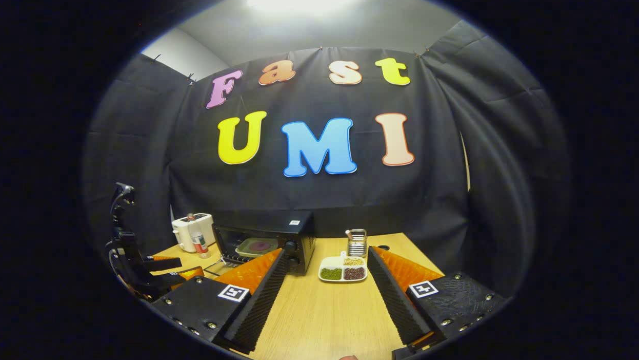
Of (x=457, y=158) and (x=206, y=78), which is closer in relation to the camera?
(x=457, y=158)

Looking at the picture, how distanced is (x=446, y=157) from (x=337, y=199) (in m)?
0.57

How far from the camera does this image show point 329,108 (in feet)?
2.35

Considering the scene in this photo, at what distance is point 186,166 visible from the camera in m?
0.83

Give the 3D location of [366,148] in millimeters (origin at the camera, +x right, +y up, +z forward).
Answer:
(208, 156, 689)

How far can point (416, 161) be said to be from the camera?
650 mm

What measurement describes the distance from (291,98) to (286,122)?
0.540ft

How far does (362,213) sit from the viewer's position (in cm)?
68.7

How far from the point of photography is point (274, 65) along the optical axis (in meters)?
0.78

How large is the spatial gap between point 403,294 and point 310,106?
830mm

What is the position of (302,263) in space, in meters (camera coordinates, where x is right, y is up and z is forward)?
(-0.051, -0.279, 0.429)

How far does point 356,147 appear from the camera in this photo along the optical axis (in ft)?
2.28

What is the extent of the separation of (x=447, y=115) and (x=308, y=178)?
0.81 metres

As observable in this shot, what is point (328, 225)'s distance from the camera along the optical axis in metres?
0.71

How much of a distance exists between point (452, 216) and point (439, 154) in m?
0.34

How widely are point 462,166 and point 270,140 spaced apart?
3.129 ft

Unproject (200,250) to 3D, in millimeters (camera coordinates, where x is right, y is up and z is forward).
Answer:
(-497, -329, 490)

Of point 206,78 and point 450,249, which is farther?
point 206,78

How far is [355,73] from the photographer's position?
0.71m

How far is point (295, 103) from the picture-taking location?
74.2 centimetres
